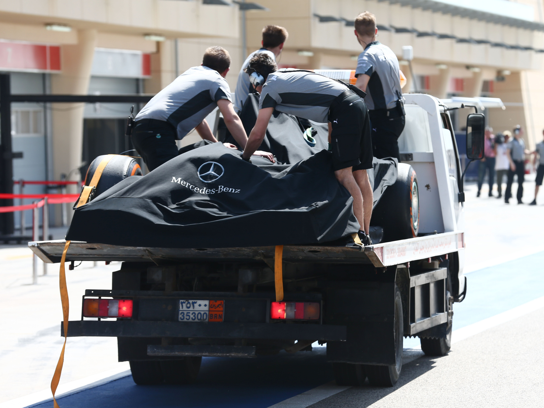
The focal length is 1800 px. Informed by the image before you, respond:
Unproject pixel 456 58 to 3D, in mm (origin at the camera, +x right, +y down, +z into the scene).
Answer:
(8030, -6306, 78285)

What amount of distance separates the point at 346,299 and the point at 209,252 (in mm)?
1339

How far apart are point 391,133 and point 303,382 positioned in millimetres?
2457

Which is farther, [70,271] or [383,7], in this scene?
[383,7]

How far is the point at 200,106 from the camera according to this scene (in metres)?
13.8

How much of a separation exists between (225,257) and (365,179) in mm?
1475

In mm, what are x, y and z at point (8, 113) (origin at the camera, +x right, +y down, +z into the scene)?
(-4989, -1716, 34174)

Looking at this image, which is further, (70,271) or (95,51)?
(95,51)

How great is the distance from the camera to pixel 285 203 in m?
11.2

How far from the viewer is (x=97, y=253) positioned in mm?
11817

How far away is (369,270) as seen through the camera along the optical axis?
488 inches

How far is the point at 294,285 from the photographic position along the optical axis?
12.2m

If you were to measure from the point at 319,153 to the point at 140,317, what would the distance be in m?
1.63

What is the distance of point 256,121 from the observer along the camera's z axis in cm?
1306

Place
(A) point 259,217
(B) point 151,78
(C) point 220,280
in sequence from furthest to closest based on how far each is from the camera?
(B) point 151,78
(C) point 220,280
(A) point 259,217

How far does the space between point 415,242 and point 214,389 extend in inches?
73.9

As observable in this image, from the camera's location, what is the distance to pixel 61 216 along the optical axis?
41830 mm

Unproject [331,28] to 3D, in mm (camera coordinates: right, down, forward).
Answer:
(1931, -5702, 58400)

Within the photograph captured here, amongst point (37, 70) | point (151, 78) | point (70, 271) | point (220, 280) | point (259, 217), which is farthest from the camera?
point (151, 78)

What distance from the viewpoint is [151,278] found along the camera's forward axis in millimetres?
12315

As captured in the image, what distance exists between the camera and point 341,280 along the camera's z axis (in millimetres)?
12342

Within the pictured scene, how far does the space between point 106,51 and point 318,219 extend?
1383 inches

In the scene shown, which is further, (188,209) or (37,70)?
(37,70)
